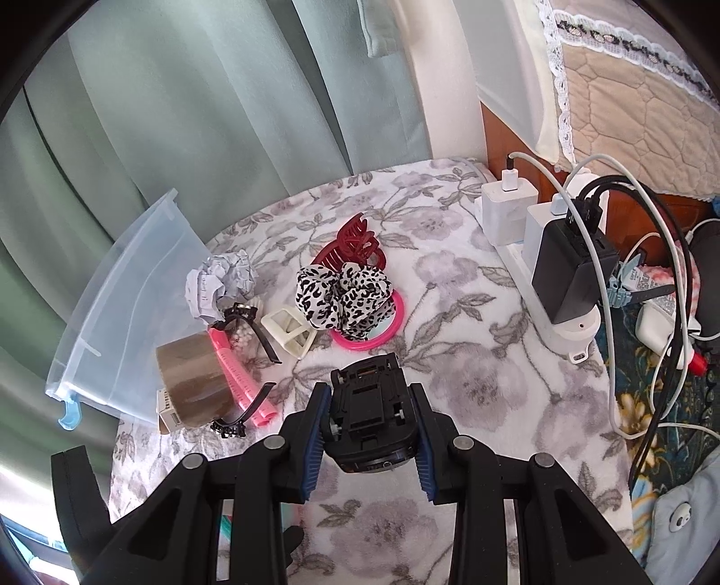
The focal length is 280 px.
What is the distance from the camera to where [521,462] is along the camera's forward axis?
0.225 ft

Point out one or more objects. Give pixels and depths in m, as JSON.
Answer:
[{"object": "black toy car", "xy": [367, 405], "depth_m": 0.098}, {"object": "leopard scrunchie", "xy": [347, 293], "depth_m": 0.237}, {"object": "translucent plastic container", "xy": [131, 315], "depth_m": 0.215}]

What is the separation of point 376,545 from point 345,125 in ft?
1.53

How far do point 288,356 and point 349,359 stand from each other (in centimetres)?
6.6

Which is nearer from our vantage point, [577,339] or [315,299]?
[577,339]

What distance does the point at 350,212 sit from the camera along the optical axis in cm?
36.5

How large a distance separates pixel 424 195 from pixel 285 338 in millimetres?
252

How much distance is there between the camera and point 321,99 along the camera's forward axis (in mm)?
286

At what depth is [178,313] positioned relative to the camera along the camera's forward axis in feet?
0.95

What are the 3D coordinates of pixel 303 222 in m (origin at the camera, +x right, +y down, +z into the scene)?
(-0.090, -0.139, 0.386)

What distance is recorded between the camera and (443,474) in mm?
67

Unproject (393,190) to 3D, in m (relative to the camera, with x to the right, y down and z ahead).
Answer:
(0.041, -0.181, 0.366)

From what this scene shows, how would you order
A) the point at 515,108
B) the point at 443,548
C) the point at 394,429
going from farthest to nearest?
the point at 515,108 → the point at 443,548 → the point at 394,429

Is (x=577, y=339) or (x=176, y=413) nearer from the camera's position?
(x=577, y=339)

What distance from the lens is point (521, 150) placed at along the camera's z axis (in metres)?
0.21

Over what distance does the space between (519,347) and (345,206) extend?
30.3 cm

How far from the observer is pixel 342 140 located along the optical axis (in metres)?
0.35

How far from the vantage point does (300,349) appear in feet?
0.81
